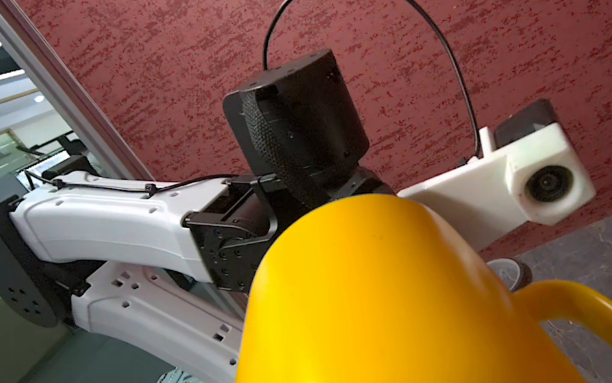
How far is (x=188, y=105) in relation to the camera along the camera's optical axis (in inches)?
27.95

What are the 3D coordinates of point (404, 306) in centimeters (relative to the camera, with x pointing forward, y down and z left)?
(8.5, 2.2, -2.0)

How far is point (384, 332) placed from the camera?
81 millimetres

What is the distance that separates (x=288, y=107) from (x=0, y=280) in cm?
32.6

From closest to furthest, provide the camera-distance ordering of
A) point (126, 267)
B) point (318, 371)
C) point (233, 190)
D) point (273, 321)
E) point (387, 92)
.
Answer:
1. point (318, 371)
2. point (273, 321)
3. point (233, 190)
4. point (126, 267)
5. point (387, 92)

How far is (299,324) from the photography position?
9.6 cm

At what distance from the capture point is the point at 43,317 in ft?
1.466

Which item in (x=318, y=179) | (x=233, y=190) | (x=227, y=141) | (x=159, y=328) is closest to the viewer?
(x=318, y=179)

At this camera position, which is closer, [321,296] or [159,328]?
[321,296]

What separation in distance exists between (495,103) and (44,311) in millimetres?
541

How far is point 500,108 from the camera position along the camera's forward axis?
575 millimetres

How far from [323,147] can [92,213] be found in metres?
0.207

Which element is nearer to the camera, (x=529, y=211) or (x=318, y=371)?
(x=318, y=371)

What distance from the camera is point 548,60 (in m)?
0.533

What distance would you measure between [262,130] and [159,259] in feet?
0.471

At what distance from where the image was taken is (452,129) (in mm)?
607

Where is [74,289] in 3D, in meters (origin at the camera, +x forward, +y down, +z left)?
(0.446, 0.081, 0.192)

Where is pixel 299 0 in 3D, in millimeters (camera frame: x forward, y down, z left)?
(602, -234, 2)

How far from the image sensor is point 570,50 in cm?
52.0

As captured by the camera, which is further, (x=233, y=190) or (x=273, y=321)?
(x=233, y=190)

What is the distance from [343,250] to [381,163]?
22.07 inches

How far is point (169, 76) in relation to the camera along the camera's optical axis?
2.294ft

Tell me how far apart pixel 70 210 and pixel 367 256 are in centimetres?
33.9
